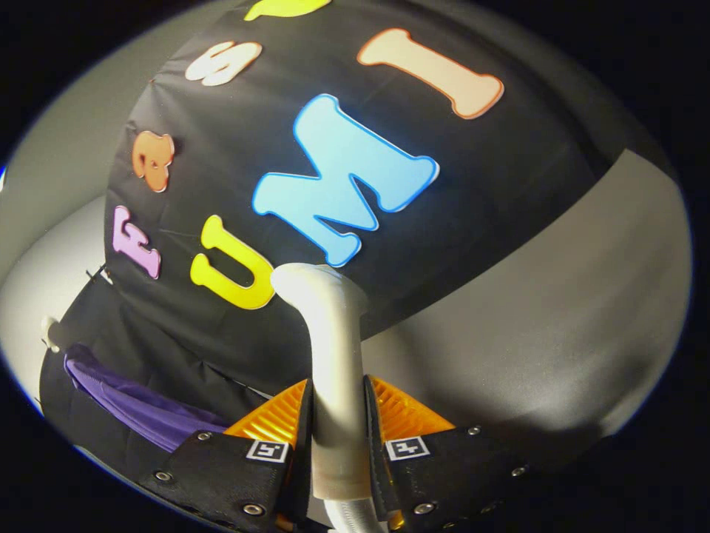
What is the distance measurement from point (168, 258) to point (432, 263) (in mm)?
840

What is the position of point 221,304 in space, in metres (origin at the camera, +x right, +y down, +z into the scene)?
(-0.464, 0.150, 0.745)

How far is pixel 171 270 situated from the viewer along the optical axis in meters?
0.70

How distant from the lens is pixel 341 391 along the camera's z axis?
0.11 m

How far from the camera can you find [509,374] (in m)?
0.14

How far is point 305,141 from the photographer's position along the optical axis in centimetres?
41.3

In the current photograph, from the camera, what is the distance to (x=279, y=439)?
2.66 inches

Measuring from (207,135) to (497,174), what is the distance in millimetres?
644

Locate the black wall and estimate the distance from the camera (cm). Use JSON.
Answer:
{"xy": [484, 185], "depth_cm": 39.9}

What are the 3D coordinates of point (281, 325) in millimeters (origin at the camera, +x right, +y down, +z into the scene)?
(-240, 221, 749)

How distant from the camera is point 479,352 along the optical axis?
0.557 ft

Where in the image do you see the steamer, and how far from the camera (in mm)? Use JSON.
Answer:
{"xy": [332, 349], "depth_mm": 126}

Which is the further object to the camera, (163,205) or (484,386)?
(163,205)

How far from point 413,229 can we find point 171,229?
706 mm

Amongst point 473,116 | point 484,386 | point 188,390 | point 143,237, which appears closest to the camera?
point 484,386

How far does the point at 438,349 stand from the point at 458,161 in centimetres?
37.8

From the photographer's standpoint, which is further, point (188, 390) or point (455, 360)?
point (188, 390)

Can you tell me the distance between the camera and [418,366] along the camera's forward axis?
214 mm

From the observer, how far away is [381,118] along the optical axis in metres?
0.36
